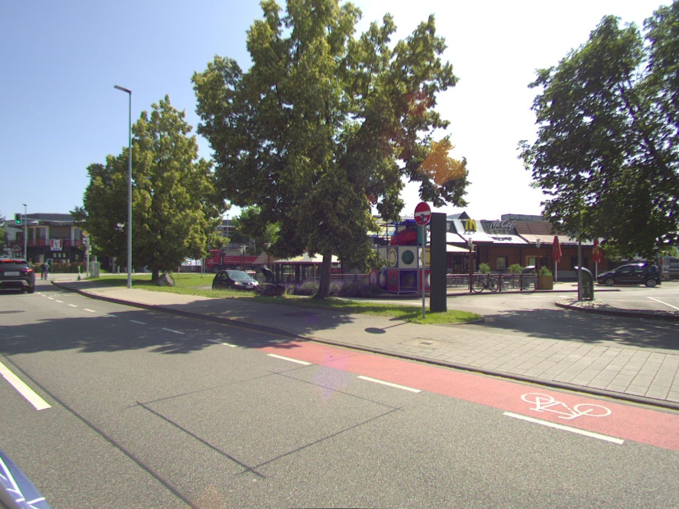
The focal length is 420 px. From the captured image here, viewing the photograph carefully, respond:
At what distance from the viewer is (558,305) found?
17.2m

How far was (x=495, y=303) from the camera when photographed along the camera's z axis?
17960 millimetres

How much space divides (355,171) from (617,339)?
24.0ft

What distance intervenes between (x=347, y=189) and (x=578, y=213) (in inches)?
425

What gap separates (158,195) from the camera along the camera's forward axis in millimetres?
26221

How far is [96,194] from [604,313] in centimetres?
2692

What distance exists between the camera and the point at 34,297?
18337mm

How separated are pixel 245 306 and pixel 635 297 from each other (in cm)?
1932

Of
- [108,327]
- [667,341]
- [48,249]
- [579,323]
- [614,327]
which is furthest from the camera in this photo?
[48,249]

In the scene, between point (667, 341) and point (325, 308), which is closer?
point (667, 341)

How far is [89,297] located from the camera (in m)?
18.7

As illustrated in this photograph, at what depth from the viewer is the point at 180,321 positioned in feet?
36.4

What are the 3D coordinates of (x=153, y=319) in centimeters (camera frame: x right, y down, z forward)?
(-502, 170, 1141)

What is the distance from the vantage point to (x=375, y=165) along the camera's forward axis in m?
14.8

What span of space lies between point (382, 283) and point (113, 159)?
19206mm

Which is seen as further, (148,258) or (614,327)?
(148,258)

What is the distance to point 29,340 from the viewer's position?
7.96 meters

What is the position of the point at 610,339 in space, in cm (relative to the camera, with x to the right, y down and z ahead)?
(528, 161, 829)

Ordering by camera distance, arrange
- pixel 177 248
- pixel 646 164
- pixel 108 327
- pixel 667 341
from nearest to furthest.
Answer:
pixel 667 341 → pixel 108 327 → pixel 646 164 → pixel 177 248

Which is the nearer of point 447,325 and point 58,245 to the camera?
point 447,325

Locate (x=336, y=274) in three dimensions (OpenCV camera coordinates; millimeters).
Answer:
(-246, 1683, 37591)

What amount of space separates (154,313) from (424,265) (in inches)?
554

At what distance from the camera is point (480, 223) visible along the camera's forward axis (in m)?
36.7
